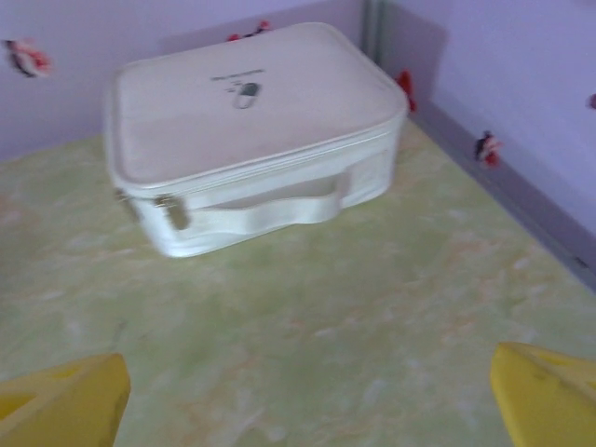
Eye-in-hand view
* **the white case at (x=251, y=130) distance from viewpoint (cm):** 30
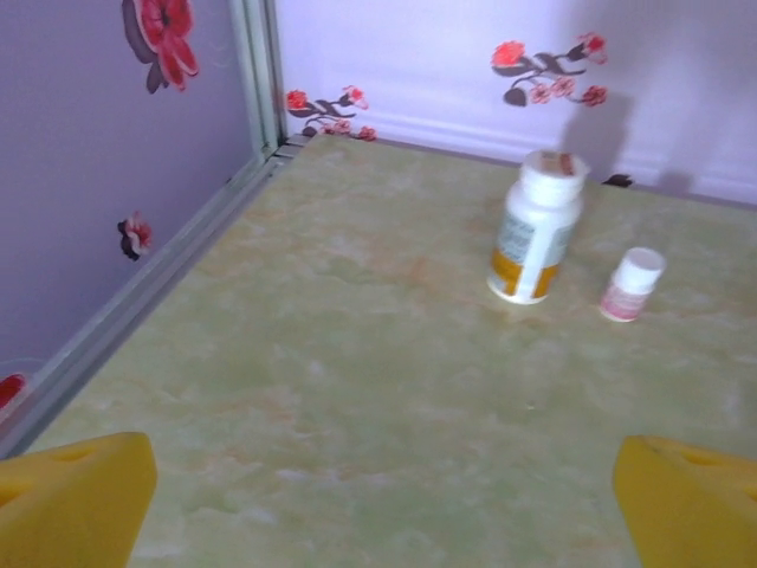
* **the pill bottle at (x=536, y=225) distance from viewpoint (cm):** 30
